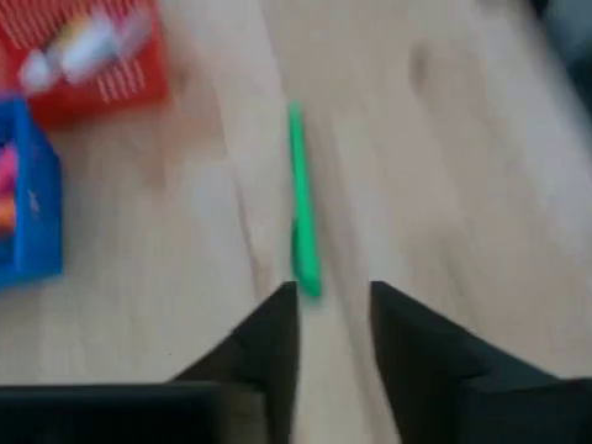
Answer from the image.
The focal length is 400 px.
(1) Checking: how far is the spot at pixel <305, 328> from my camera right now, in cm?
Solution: 25.1
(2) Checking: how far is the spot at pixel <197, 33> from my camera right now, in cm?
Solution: 35.2
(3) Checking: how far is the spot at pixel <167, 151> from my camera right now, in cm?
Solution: 31.0
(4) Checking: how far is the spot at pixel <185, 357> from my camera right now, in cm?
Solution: 25.3
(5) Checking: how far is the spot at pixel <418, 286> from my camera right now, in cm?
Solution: 25.5
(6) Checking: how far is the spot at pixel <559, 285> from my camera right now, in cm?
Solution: 24.7
